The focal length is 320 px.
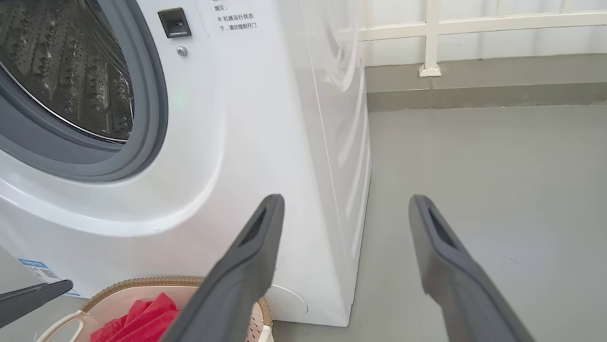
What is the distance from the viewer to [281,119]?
26.2 centimetres

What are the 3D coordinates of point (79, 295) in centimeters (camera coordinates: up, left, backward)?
(-22.7, 40.8, -62.0)

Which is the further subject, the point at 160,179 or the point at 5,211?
the point at 5,211

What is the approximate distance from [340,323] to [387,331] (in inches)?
2.89

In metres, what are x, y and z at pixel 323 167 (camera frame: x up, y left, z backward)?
(0.004, -0.019, -0.310)

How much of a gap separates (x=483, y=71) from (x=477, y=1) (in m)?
0.210

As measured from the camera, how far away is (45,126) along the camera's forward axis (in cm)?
44.7

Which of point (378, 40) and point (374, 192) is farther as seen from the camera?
point (378, 40)

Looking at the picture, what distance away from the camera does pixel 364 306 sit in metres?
0.499

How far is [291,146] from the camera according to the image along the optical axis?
276 millimetres

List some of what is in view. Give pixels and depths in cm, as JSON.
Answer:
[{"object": "drum", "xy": [47, 50], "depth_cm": 50.3}, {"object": "white railing", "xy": [503, 21], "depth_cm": 84.9}]

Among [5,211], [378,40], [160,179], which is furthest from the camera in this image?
[378,40]

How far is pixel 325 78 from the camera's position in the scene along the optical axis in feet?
1.021

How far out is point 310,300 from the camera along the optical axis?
0.428 metres

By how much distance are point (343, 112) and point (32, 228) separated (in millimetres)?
481

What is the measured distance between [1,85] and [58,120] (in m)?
0.074

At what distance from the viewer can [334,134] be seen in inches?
13.81

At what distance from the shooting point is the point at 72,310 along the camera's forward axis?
63.2 cm
